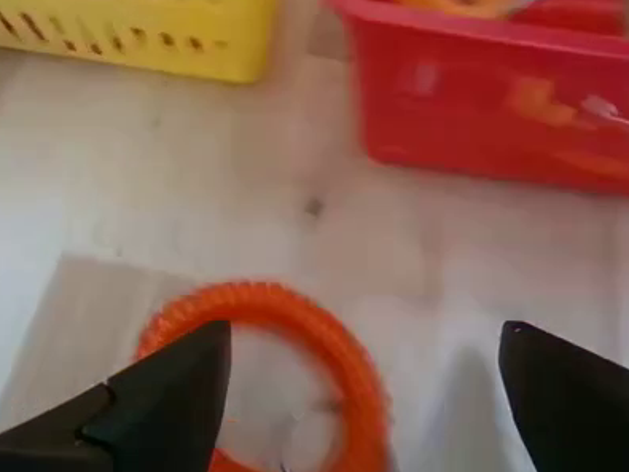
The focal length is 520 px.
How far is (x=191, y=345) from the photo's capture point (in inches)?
3.52

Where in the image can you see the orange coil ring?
(268, 397)

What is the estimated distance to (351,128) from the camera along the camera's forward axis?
14.2cm

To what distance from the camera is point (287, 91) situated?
0.146 metres

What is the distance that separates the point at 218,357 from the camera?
95 mm

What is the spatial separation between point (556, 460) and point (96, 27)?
135mm

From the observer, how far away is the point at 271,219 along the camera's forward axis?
0.424 feet

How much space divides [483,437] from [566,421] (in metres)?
0.033

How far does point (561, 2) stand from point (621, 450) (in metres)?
0.122

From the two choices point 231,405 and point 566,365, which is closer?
point 566,365

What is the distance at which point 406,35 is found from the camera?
0.278 ft

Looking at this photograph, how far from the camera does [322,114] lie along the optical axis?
14.4 cm

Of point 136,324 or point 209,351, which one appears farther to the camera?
point 136,324

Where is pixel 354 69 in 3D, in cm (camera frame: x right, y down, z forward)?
(0.8, -3.1, 9.9)

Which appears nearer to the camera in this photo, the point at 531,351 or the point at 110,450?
the point at 110,450

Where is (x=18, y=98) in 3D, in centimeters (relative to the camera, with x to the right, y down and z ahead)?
(-8.0, -3.7, 14.0)

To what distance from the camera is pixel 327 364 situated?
0.113 metres

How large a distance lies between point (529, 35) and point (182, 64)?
8.9cm
